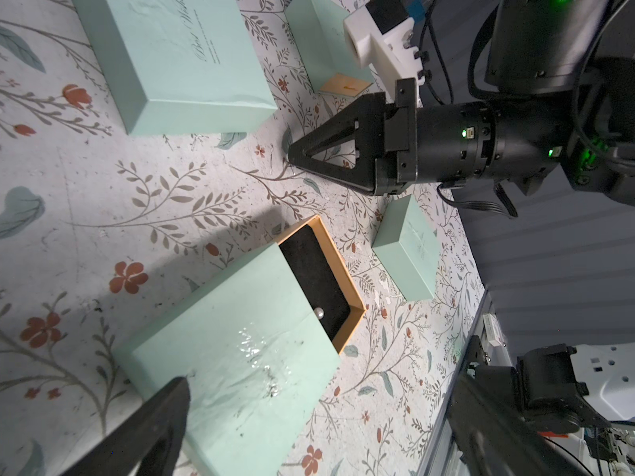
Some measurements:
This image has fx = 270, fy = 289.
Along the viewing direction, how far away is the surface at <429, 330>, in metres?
0.38 metres

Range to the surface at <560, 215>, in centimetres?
55 centimetres

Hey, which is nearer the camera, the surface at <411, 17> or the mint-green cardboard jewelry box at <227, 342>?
the mint-green cardboard jewelry box at <227, 342>

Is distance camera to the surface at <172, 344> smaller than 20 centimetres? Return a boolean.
true

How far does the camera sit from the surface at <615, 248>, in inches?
20 inches

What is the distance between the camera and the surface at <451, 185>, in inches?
8 inches

